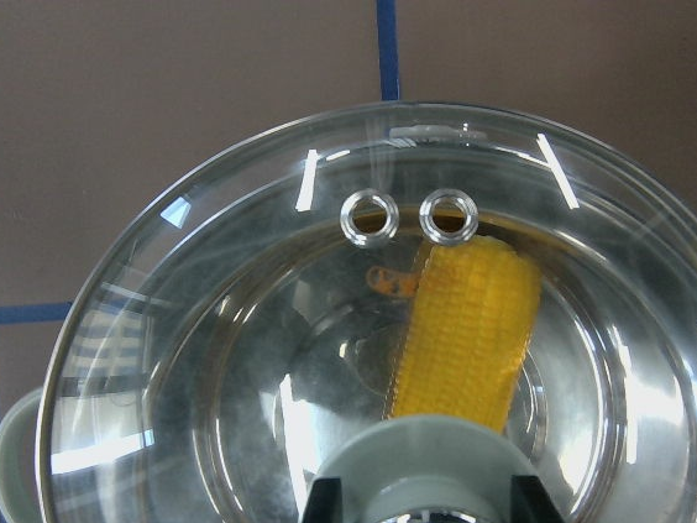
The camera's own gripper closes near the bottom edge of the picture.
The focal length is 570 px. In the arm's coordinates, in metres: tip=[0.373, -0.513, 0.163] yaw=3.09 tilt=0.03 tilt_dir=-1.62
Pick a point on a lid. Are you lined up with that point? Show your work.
Lid: pixel (232, 339)
Where the gripper would land: (425, 507)
Error right in the image ≈ -0.075 m
Error up in the image ≈ 0.037 m
Image right, in the arm's axes = (cos(yaw), sin(yaw)) = (cos(3.09), sin(3.09)) = (-0.999, 0.052)
Image up, in the arm's axes = (-sin(yaw), cos(yaw)) = (-0.052, -0.999)
Move = error right · image right + error up · image up = -0.075 · (-0.999, 0.052) + 0.037 · (-0.052, -0.999) = (0.073, -0.041) m
New position = tip + move = (0.373, -0.513) + (0.073, -0.041) = (0.446, -0.554) m
Distance to move = √(0.073² + (-0.041)²) = 0.084 m
Lined up (within 0.02 m)? 0.084 ≥ 0.02, so no
